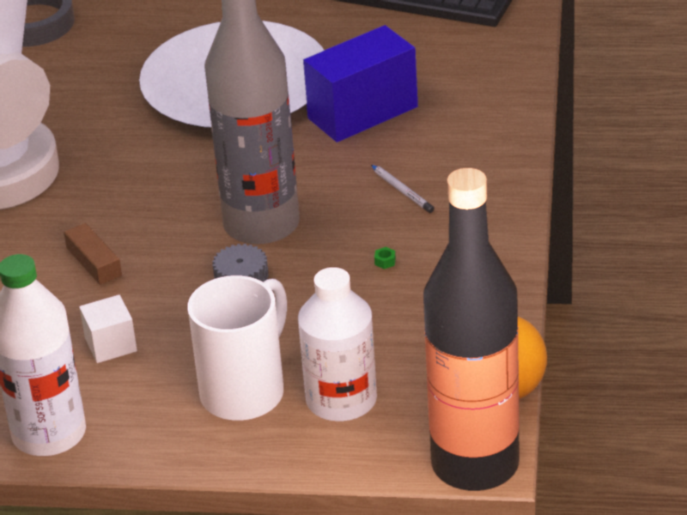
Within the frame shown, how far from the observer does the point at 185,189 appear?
223.8cm

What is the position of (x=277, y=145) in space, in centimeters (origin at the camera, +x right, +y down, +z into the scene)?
(-6.2, -10.6, 209.9)

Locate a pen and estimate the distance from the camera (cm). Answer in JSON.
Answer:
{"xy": [404, 189], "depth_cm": 220.5}

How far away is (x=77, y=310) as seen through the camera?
209.9 centimetres

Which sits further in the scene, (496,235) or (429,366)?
(496,235)

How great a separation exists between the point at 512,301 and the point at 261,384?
0.278 metres

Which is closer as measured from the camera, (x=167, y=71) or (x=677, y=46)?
(x=167, y=71)

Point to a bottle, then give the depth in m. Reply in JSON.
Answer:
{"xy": [337, 349], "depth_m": 1.907}

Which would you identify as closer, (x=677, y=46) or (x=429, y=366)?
(x=429, y=366)

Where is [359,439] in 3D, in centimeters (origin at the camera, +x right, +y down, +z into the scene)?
(1.4, 15.9, 193.9)

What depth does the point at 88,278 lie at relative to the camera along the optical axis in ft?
7.006

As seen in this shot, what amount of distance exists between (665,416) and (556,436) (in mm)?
146

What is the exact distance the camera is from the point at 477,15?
2432 millimetres

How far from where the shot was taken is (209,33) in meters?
2.432

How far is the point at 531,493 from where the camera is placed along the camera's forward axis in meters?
1.876

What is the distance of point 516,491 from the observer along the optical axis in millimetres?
1879

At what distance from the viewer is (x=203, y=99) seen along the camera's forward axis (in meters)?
2.353

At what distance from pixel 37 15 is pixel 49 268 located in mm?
461

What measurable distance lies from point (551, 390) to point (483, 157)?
751mm
